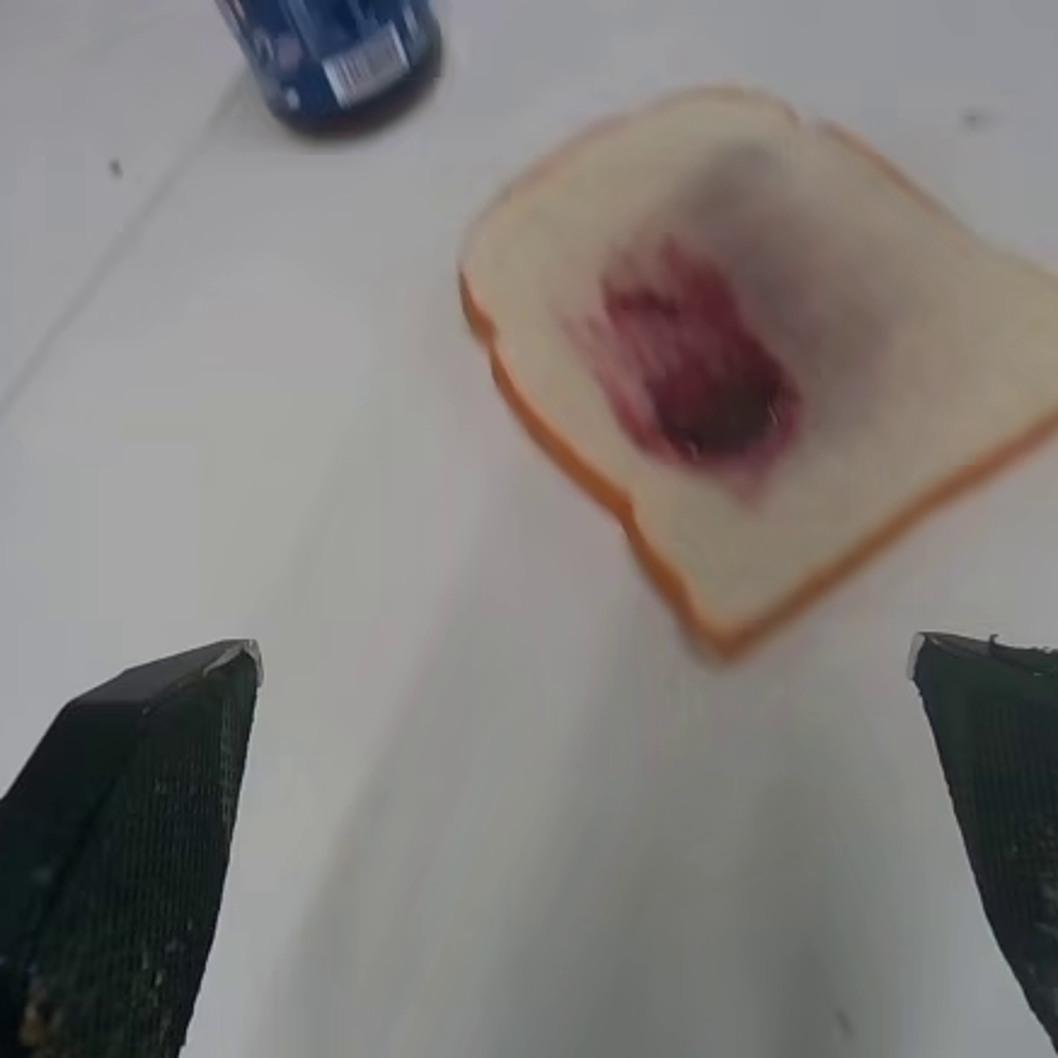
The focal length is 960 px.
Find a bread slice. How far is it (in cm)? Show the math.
Position in the image: (734, 320)
Edges: (558, 460), (942, 211)
Size in the image = sqrt((942 - 558)^2 + (460 - 211)^2) = 458 px
True size ≈ 10.1 cm
Distance = focal length * true size / size in the image = 960 * 10.1 / 458 = 21.2 cm
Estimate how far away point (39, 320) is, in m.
0.281
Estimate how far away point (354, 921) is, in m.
0.181
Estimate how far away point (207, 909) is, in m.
0.086
